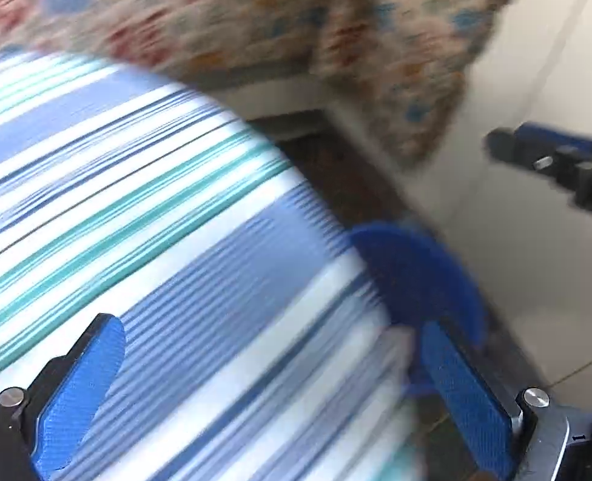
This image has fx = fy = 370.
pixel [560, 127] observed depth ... 475 mm
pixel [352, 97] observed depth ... 827 mm
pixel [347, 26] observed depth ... 678 mm
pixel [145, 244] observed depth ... 199 mm
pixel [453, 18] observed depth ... 522 mm
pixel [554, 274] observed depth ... 558 mm
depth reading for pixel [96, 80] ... 284 mm
